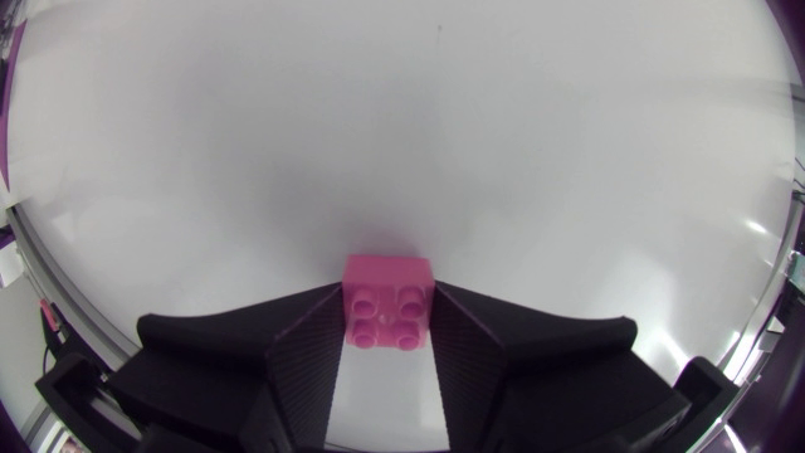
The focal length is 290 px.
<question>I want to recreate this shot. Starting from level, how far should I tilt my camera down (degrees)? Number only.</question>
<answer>70</answer>
